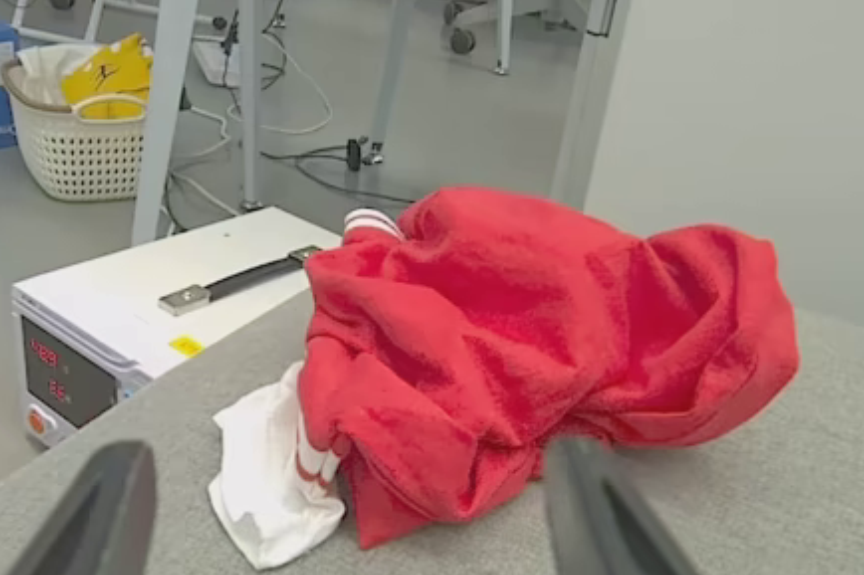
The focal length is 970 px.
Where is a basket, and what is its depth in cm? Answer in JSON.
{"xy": [84, 132], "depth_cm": 145.1}
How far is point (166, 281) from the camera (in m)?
0.91
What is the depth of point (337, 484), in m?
0.33
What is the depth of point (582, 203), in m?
0.81
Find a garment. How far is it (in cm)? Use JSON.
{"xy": [532, 339], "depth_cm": 33.3}
